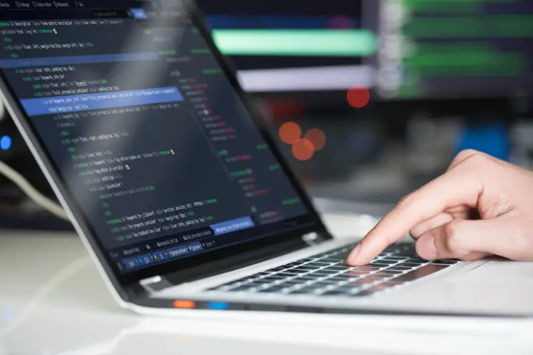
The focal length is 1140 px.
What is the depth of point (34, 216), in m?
0.897
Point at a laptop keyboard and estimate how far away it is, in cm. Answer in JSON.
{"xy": [342, 275], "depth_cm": 66.4}
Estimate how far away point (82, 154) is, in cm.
66.3
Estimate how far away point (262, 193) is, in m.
0.776
